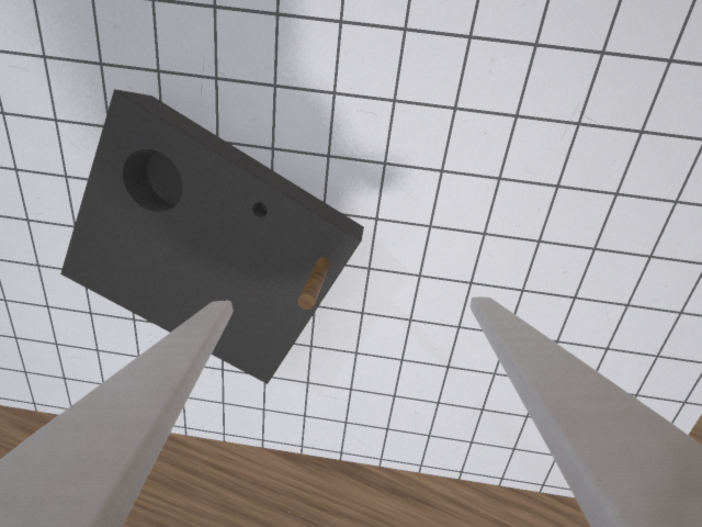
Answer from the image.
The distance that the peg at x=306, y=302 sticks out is 0.04 meters.
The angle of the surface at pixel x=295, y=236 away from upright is 90°.
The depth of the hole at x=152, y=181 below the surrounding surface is 0.02 meters.
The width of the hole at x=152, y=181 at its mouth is 0.03 meters.
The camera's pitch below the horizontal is 69°.
